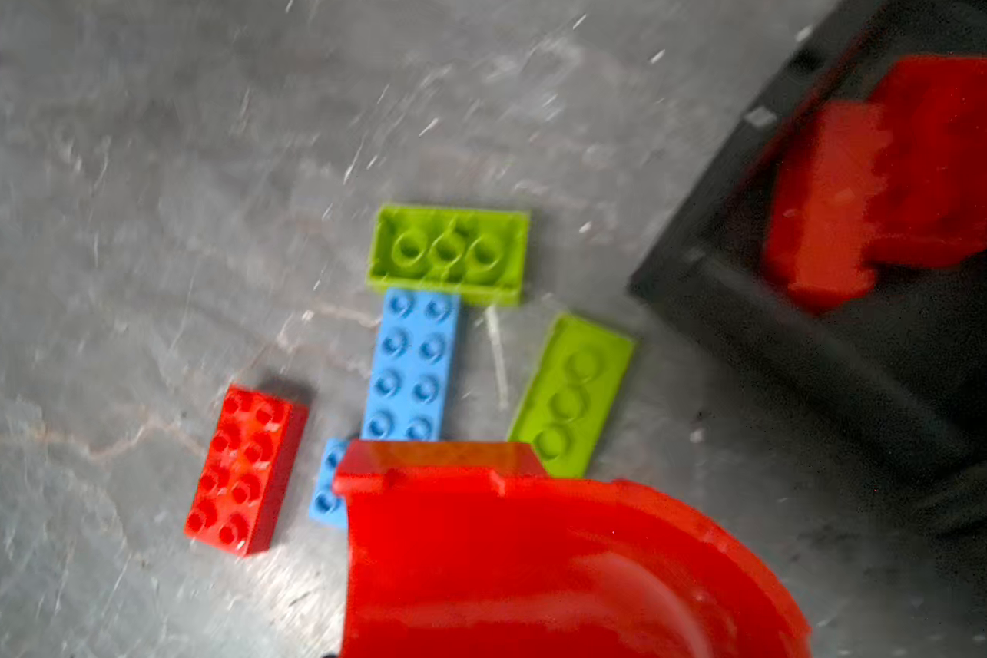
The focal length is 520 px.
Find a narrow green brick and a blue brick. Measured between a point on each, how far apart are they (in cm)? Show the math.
Narrow green brick: at (588, 353), depth ≈ 20.5 cm
Blue brick: at (415, 337), depth ≈ 21.3 cm
Difference in the image plane ≈ 7.0 cm
Depth difference = 21.3 - 20.5 = 0.8 cm
Total distance = sqrt(difference in the image plane^2 + depth difference^2) = sqrt(7.0^2 + 0.8^2) = 7.0 cm
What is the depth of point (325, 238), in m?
0.249
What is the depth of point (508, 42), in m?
0.244
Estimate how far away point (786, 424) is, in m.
0.197
